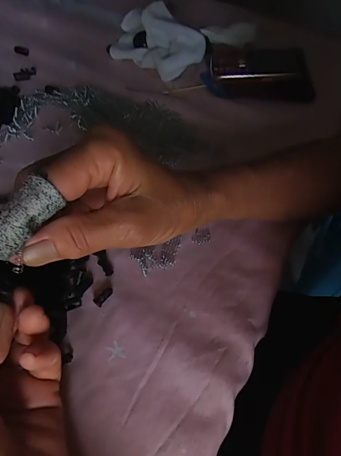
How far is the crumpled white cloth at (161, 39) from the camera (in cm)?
43.7
